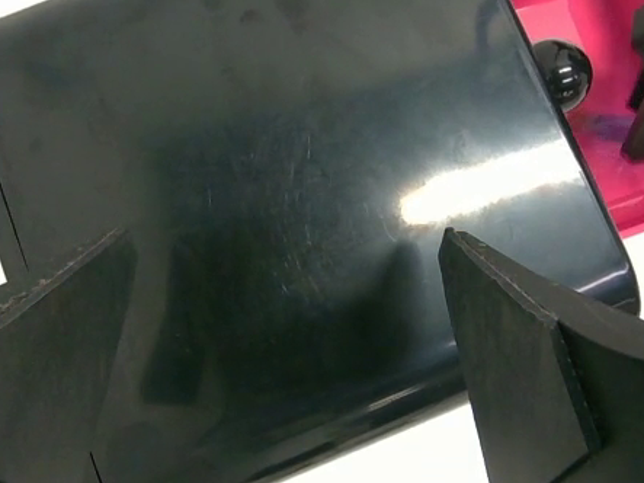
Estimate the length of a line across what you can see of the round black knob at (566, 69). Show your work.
Actual span ≈ 2.6 cm
Opposite edges: (552, 39), (581, 101)
Apparent span = √((581 − 552)² + (101 − 39)²) = 68 px
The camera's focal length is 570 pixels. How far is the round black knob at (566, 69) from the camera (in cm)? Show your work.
Depth = focal length × actual span ÷ apparent span = 570 × 2.6 ÷ 68 = 21.8 cm
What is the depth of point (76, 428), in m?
0.112
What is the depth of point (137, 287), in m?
0.182
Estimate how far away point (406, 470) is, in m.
0.346
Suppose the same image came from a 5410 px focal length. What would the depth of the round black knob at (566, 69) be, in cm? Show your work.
Depth = focal length × actual span ÷ apparent span = 5410 × 2.6 ÷ 68 = 206.9 cm
